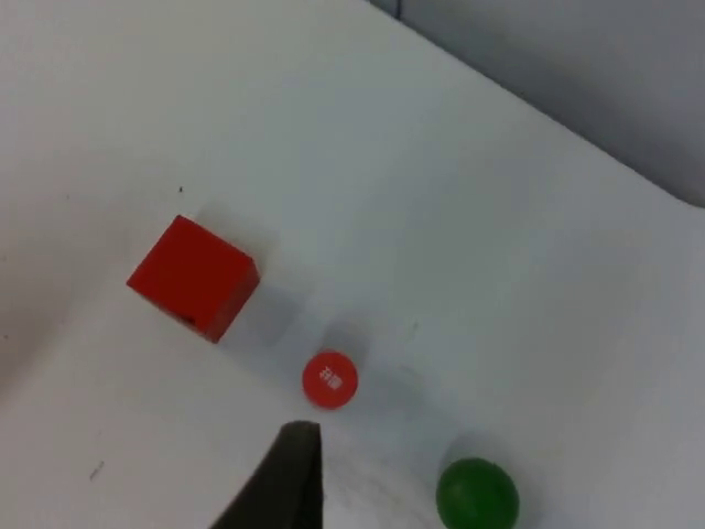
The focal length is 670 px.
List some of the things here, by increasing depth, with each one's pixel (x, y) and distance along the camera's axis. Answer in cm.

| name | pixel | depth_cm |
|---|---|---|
| green ball | [473, 493] | 35.5 |
| red cube | [194, 276] | 36.4 |

